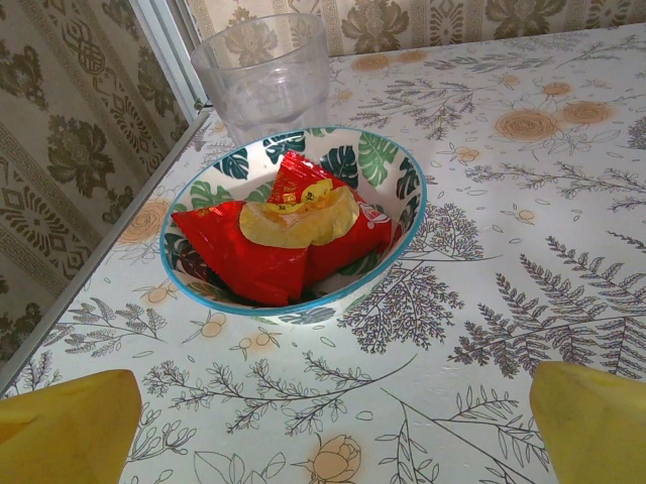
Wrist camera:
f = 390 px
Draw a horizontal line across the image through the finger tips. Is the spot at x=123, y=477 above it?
No.
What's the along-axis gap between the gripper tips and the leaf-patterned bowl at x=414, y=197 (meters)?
0.091 meters.
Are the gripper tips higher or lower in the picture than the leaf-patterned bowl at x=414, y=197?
Lower.
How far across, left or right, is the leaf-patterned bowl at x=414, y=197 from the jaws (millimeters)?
36 millimeters to the right.
